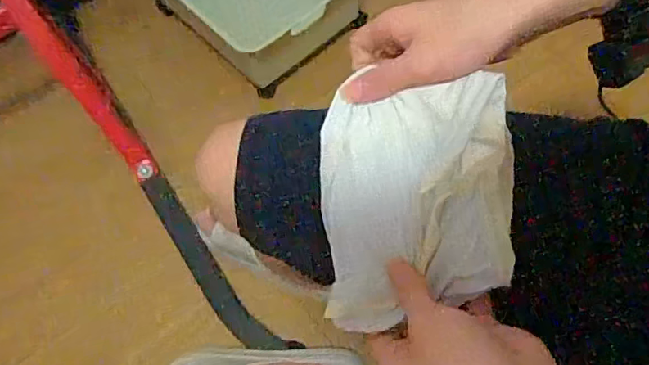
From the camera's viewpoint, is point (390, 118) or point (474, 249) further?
point (390, 118)

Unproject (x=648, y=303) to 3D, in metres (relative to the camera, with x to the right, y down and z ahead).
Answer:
(0.199, 0.074, 0.301)

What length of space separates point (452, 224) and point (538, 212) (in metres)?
0.075

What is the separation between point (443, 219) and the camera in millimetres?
338

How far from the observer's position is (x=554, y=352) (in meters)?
0.307

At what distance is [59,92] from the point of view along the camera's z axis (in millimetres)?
997

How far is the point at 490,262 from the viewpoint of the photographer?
32.3 cm

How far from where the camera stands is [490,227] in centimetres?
33.0

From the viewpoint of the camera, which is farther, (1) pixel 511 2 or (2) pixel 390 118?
(2) pixel 390 118

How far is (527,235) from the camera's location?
35.3 centimetres

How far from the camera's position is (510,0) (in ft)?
1.090

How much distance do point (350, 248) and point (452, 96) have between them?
0.124 meters

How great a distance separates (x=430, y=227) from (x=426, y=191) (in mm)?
24

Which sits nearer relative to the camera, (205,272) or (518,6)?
(518,6)

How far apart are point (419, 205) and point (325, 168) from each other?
69mm

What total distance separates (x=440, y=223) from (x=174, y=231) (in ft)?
2.026

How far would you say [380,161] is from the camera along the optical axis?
1.171ft

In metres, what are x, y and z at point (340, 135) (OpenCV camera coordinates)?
(0.012, -0.032, 0.367)

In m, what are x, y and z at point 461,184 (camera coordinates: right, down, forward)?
(0.089, 0.001, 0.339)

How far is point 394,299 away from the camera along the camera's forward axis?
13.42 inches

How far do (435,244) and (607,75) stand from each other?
0.180m
